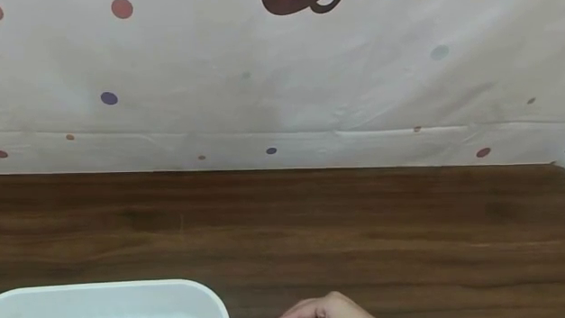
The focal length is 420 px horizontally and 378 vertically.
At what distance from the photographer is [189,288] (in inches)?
16.01

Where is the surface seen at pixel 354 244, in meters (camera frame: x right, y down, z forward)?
(0.088, 0.118, 0.566)

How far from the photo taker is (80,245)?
1.650 ft

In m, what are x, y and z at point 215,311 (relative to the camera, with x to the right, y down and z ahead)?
(-0.065, 0.159, 0.405)

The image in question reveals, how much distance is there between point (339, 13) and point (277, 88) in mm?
116

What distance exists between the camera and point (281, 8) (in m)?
0.395

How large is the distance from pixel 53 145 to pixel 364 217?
434mm

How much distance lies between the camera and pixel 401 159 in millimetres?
676

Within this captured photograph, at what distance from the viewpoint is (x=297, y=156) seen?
0.621 m

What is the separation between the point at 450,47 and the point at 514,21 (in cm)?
6.9

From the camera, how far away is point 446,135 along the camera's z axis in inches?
25.39

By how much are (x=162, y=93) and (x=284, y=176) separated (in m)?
0.261

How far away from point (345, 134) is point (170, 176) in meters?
0.268

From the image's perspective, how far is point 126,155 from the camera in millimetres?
562

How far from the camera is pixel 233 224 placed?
0.563 m

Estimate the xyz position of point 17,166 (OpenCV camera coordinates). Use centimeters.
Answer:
(-37.6, 1.4, 54.5)

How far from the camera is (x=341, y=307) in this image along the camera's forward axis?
41.0 centimetres
